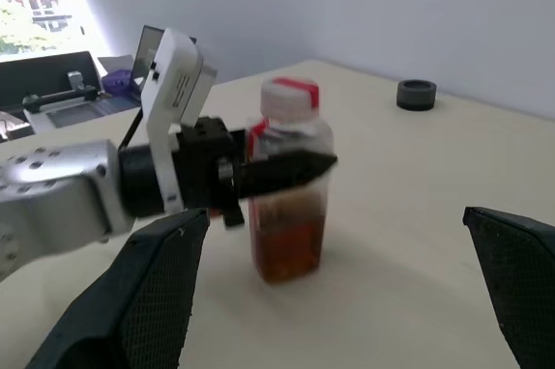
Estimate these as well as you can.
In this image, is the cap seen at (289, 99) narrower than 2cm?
Nope
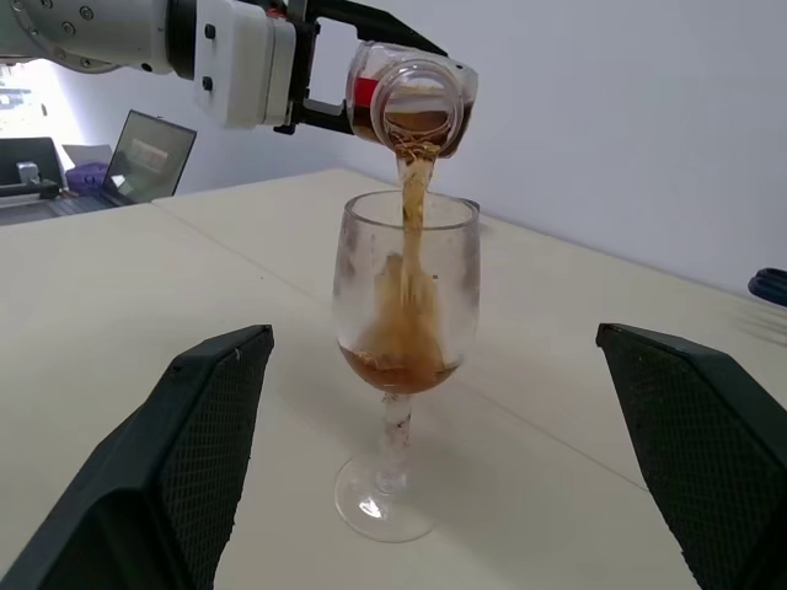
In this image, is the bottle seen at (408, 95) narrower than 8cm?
Yep
